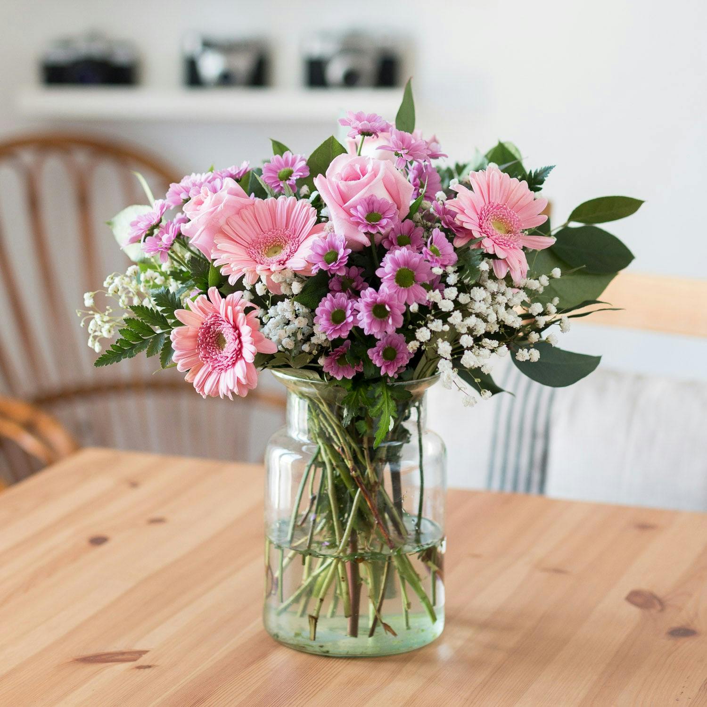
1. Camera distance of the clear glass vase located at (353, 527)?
approx. 1.035 m
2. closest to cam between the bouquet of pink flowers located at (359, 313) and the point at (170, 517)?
the bouquet of pink flowers located at (359, 313)
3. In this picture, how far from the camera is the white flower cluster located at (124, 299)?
approx. 1.035 m
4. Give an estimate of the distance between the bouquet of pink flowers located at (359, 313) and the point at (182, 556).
approx. 0.432 m
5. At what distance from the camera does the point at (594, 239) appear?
approx. 1.053 m
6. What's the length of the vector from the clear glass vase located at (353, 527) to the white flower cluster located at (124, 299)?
approx. 0.247 m
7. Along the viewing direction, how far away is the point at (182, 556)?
approx. 1.260 m
